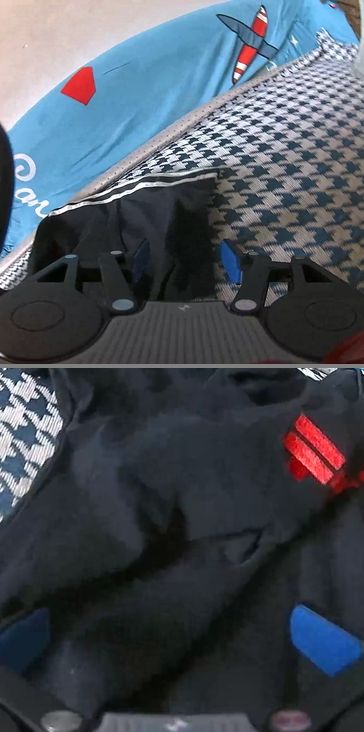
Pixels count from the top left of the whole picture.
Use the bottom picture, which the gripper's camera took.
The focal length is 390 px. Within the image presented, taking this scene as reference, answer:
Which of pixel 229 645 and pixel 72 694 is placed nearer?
pixel 72 694

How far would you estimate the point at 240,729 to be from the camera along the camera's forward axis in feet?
0.196

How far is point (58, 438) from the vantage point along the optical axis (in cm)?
19.2

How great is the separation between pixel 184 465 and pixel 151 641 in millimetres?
86

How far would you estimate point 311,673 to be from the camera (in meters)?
0.199

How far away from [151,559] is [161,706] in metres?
0.070

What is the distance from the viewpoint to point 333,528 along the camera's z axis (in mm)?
246

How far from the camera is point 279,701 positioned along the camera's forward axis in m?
0.185

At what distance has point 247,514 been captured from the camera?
0.667ft

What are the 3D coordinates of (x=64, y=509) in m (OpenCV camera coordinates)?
(-0.057, -0.019, 0.181)

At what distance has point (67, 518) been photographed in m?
0.180

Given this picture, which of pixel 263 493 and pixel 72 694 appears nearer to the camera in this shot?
pixel 72 694

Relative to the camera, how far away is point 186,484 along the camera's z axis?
192 millimetres

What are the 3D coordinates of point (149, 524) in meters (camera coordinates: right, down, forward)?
(-0.015, -0.012, 0.185)

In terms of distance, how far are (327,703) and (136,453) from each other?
0.150 metres

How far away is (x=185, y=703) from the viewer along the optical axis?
169 mm

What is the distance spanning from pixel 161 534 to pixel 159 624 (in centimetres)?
4.4

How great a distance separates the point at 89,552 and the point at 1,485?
0.195 feet

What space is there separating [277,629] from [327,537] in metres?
0.077

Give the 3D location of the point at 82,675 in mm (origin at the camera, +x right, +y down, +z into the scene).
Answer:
(-42, 53, 154)
